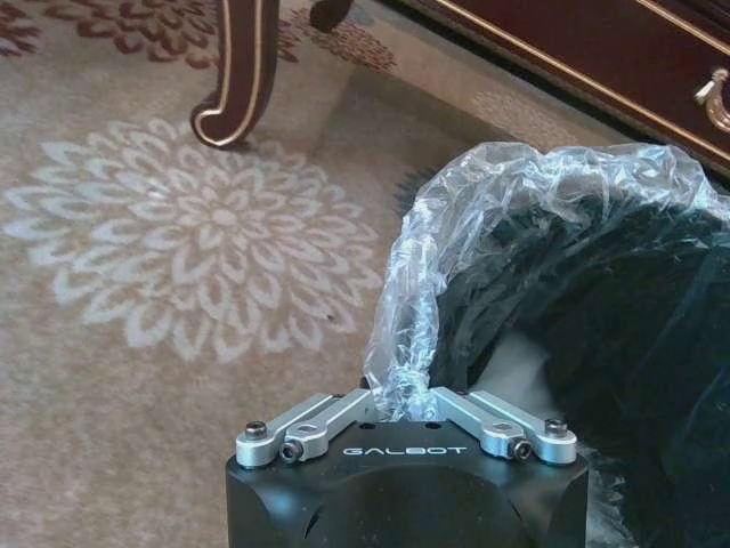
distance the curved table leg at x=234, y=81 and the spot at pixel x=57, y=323 39.1 centimetres
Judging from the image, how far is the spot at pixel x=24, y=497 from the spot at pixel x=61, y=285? 20.2 centimetres
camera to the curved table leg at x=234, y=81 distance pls 62.3 centimetres
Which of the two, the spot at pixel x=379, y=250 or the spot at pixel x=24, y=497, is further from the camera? the spot at pixel x=379, y=250
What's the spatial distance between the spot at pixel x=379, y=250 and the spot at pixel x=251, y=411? 32.8 centimetres
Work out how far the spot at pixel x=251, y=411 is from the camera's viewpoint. 44.3 centimetres
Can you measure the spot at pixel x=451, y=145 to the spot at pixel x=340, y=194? 42.6 centimetres
